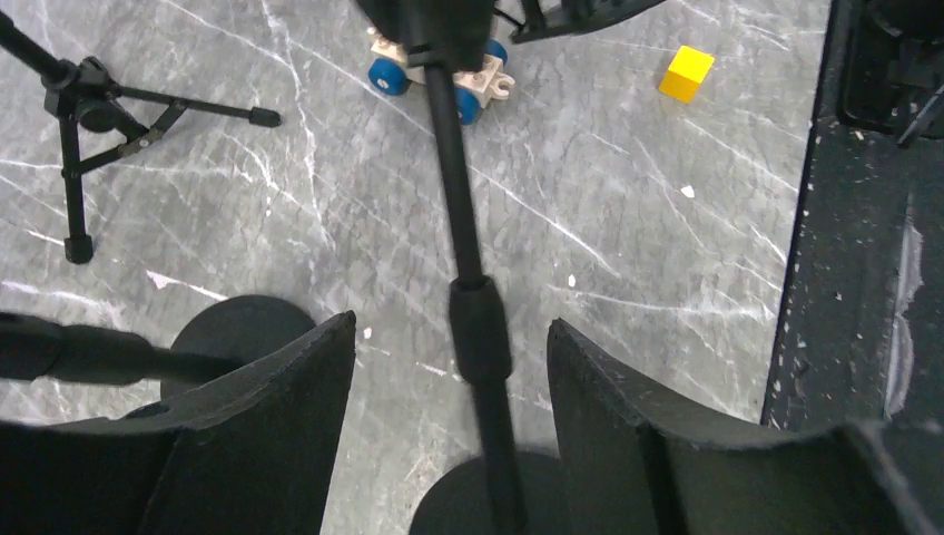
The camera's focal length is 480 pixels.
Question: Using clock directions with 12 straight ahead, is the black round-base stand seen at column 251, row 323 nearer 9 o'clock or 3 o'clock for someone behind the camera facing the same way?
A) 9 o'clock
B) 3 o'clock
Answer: A

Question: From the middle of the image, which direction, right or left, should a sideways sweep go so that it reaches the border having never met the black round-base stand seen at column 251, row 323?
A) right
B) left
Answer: A

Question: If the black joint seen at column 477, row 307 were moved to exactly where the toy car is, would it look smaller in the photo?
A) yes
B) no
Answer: A

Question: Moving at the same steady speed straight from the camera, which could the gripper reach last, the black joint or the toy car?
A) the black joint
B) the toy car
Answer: B

